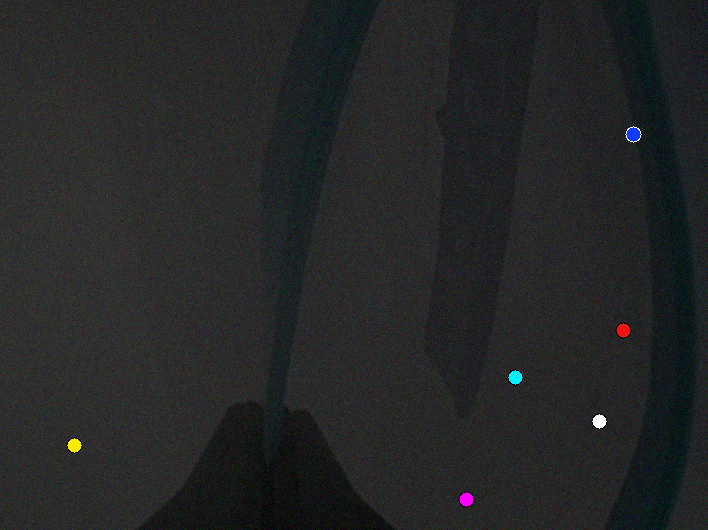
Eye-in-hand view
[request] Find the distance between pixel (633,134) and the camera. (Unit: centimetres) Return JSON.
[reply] {"estimate_cm": 30.6}
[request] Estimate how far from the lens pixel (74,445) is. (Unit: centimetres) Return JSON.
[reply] {"estimate_cm": 33.1}
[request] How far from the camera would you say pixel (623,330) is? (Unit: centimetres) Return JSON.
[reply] {"estimate_cm": 32.9}
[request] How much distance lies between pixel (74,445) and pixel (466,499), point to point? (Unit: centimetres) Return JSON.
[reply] {"estimate_cm": 13.4}
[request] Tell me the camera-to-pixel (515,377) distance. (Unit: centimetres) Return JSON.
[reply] {"estimate_cm": 33.3}
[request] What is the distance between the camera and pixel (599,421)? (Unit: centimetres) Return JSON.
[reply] {"estimate_cm": 34.1}
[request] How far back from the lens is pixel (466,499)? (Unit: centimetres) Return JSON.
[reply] {"estimate_cm": 34.9}
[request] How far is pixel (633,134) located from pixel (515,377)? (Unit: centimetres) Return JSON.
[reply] {"estimate_cm": 8.5}
